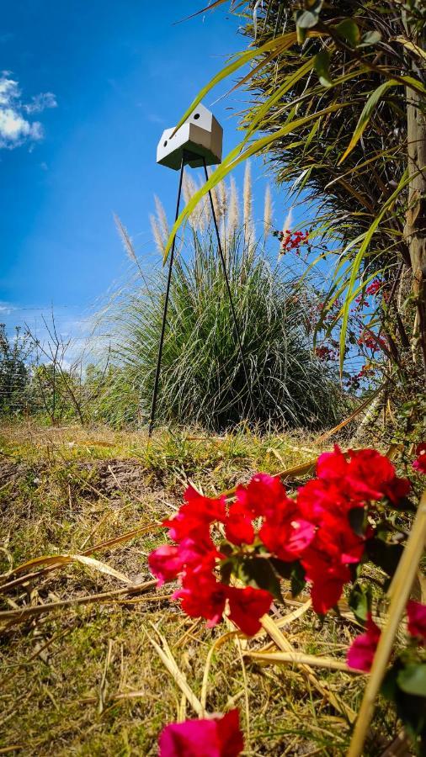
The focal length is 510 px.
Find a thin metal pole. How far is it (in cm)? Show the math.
Position in the image: (166, 310)
Edge pixels: (148, 436), (183, 151)
Size in the image = sqrt((183 - 148)^2 + (436 - 151)^2) = 287 px
Physical size ≈ 149.4 cm
Distance = focal length * physical size / size in the image = 510 * 149.4 / 287 = 265.5 cm
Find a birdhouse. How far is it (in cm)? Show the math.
Position in the image: (192, 141)
Edge pixels: (157, 162), (220, 124)
Size in the image = sqrt((220 - 157)^2 + (162 - 124)^2) = 74 px
Physical size ≈ 38.3 cm
Distance = focal length * physical size / size in the image = 510 * 38.3 / 74 = 264.0 cm
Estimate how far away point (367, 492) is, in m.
0.744
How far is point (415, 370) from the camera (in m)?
1.803
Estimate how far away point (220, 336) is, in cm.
379.1
